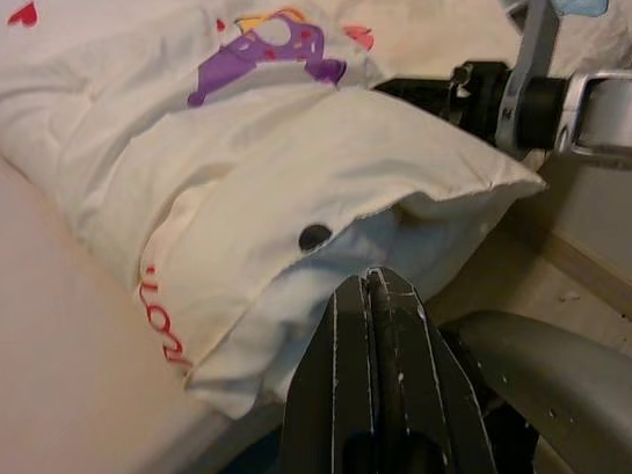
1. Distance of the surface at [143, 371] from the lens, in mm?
Approx. 309 millimeters
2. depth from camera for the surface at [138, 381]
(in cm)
Approx. 30.4 centimeters
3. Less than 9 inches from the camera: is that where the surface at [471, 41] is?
No
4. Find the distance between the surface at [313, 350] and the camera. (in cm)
Approx. 8.0 centimeters
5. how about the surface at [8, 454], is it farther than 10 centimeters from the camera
Yes
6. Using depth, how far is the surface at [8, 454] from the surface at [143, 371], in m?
Approx. 0.080 meters
